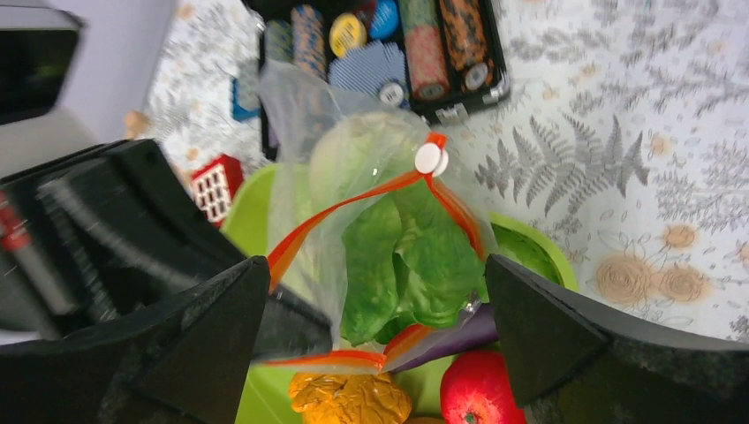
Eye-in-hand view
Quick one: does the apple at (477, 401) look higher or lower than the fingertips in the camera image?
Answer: lower
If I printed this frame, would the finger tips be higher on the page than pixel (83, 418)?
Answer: yes
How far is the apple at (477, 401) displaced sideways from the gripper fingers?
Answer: 8cm to the right
